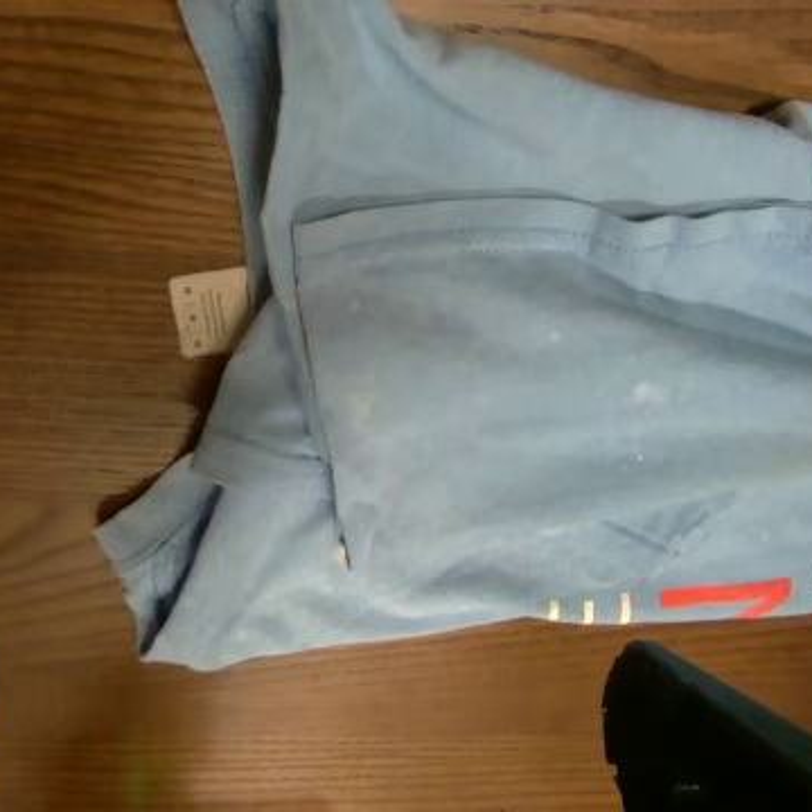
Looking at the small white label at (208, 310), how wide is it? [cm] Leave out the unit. 2.2
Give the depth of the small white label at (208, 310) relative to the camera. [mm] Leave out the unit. 226
